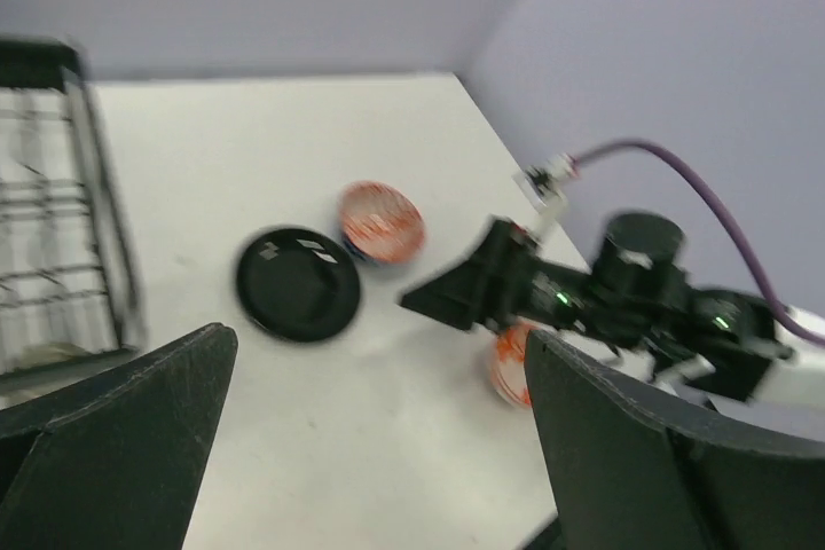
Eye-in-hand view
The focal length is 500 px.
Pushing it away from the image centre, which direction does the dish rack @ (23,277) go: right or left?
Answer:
Left
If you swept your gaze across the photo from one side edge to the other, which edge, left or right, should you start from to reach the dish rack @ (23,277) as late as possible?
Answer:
Right
